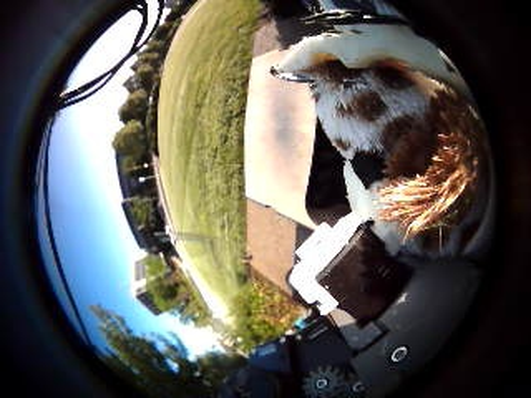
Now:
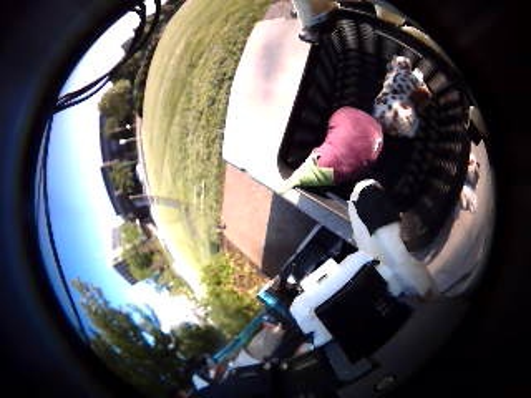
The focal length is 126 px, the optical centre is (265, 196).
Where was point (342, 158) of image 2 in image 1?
moved
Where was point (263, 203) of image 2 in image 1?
[287, 231]
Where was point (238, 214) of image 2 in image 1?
[263, 244]
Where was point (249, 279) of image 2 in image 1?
[280, 308]
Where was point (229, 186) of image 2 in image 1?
[252, 217]
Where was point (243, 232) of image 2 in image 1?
[270, 262]
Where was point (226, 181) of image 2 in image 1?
[248, 212]
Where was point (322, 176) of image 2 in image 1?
moved
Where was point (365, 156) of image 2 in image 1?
moved
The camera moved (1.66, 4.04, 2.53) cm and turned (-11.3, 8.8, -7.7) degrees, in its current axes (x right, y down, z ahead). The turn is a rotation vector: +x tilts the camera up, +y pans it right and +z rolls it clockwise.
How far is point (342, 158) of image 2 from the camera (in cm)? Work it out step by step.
Same point in image 1: it moved, so can't triangulate
Depth by eye ≈ 15.2 cm
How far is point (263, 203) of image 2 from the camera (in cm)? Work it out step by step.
Same point in image 1: (287, 231)
Lens distortion: small
With the camera's turn undone = (287, 231) rotated by (11.3, -8.8, 7.7) degrees = (264, 206)
Parallax in y = 206 − 203 = 3 px, too small to triangulate
Depth by eye ≈ 121.8 cm
